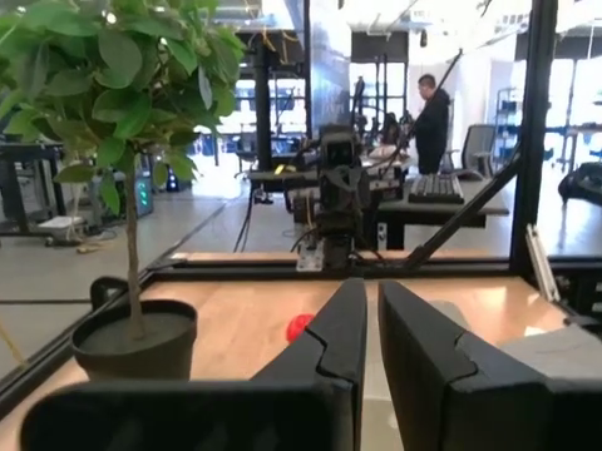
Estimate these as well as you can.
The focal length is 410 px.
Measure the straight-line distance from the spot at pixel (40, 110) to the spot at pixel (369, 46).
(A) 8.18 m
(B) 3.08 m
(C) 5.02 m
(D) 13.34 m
C
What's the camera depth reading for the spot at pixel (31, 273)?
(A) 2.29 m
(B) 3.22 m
B
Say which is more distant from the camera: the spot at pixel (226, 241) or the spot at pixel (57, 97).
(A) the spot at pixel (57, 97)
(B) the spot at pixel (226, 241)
B
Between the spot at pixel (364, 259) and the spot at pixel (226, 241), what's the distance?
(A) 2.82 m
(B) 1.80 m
A
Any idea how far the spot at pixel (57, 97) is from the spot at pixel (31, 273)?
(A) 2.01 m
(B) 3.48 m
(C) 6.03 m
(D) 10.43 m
B
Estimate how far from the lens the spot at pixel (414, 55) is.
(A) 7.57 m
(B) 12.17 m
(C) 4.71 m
C
